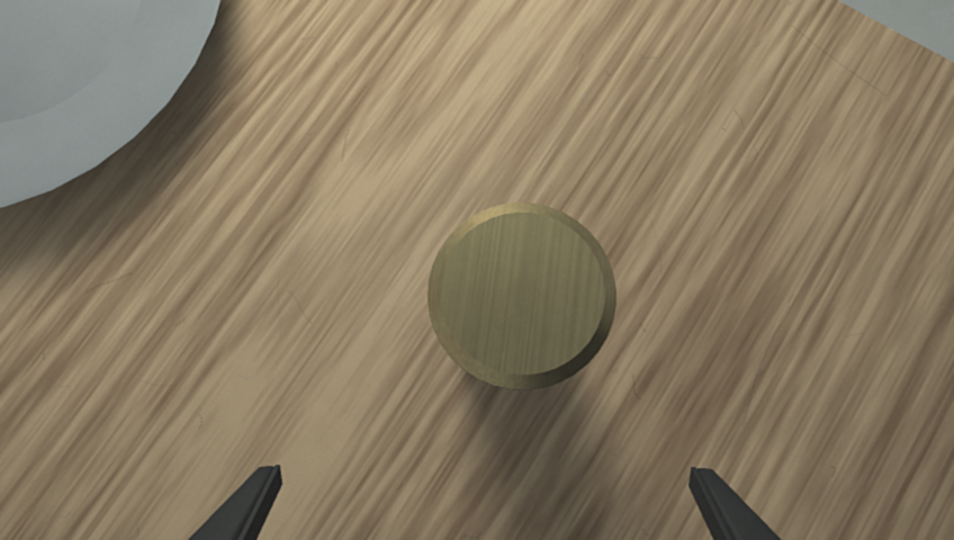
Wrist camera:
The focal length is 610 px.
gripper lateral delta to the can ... right: 1.0 cm
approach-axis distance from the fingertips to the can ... 4.1 cm
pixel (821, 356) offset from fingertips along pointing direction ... 15.0 cm
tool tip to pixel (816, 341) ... 22.6 cm
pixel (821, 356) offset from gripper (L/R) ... right: 16.3 cm
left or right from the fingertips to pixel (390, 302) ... left
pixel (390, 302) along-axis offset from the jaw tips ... 16.5 cm
